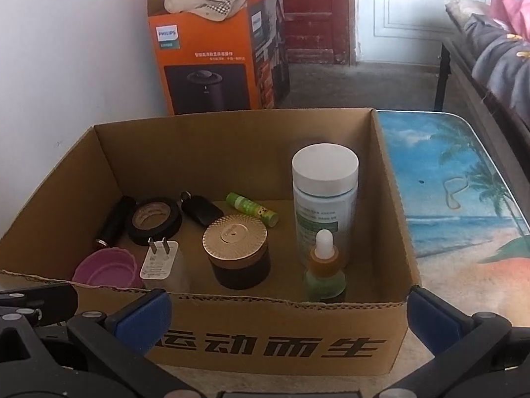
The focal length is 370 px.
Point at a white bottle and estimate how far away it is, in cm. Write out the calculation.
Location: (324, 169)
Edge pixels: (294, 204), (355, 204)
Size in pixels = 355 - 294 = 61 px
Physical size ≈ 4.8 cm
Distance = focal length * physical size / size in pixels = 370 * 4.8 / 61 = 29.1 cm
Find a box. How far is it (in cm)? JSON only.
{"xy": [231, 64], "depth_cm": 125.9}
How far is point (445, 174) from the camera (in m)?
0.436
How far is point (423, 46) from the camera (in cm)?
178.3
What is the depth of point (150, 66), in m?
1.406
